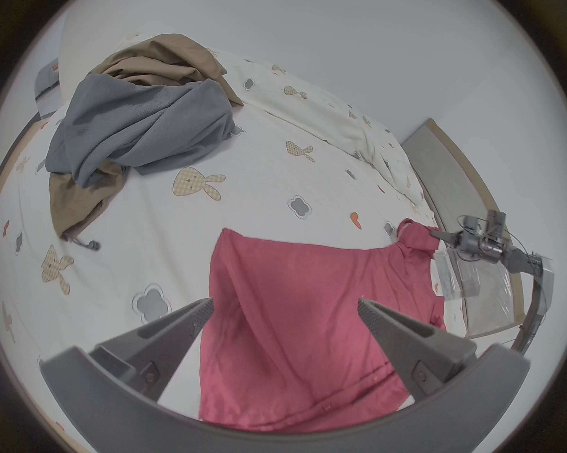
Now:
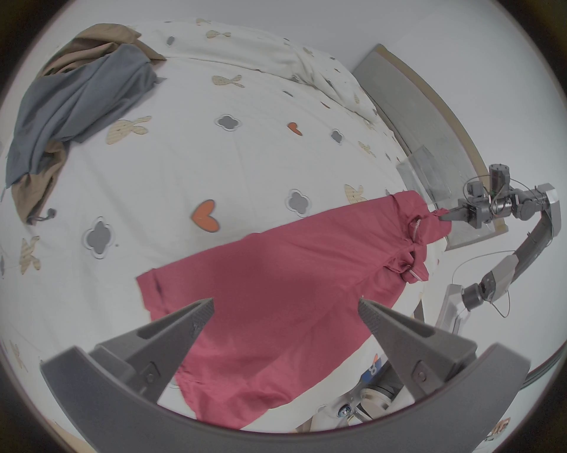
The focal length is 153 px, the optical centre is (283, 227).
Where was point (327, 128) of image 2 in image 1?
[382, 219]
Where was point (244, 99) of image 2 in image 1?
[315, 178]
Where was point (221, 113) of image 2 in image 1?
[294, 194]
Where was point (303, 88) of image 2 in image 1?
[362, 166]
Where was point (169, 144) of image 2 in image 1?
[241, 220]
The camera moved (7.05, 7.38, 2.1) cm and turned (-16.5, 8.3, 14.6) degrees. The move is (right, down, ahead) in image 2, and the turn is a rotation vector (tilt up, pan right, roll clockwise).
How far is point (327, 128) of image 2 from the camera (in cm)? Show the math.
In image 1: (382, 219)
Lens distortion: too large to triangulate
Estimated depth ≈ 36.8 cm
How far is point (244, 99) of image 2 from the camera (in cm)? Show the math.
In image 1: (315, 178)
Lens distortion: too large to triangulate
Estimated depth ≈ 27.3 cm
